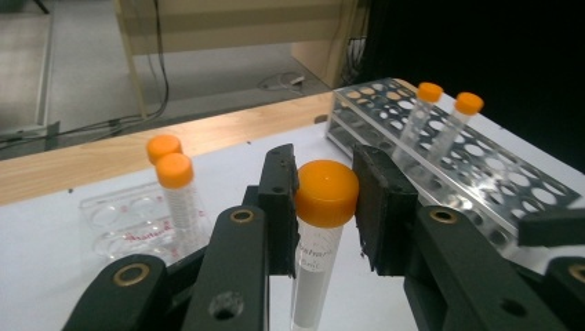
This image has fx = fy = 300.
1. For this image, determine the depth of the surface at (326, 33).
1.661 meters, roughly.
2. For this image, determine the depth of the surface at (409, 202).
0.074 meters, roughly.
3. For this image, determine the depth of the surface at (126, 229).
0.198 meters, roughly.
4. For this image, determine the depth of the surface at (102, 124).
1.478 meters, roughly.
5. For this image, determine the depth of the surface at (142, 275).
0.057 meters, roughly.
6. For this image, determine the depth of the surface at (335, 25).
1.646 meters, roughly.
